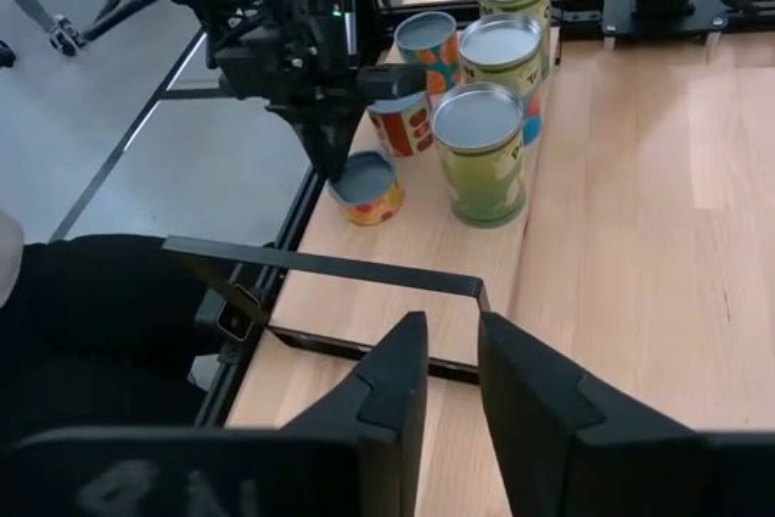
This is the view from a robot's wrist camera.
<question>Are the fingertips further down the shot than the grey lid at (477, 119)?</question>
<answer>Yes.</answer>
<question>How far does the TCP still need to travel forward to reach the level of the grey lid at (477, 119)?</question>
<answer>25.1 cm from the fingertips.</answer>
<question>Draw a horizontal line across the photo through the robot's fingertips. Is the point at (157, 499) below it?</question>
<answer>Yes.</answer>
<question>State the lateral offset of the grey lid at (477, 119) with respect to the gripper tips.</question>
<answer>About 3.6 cm to the right.</answer>
